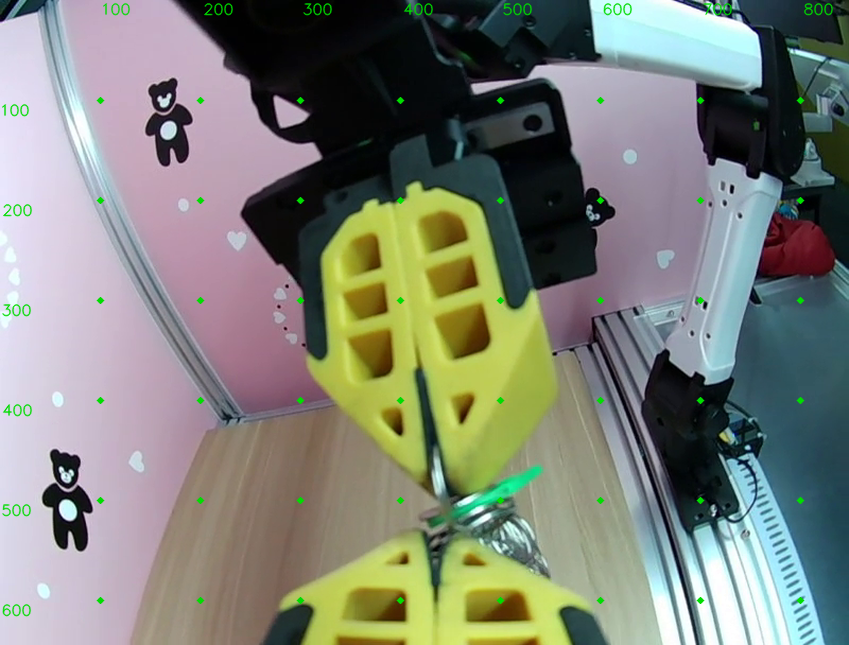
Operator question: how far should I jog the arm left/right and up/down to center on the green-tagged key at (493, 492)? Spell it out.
Nine millimetres right; twenty millimetres up
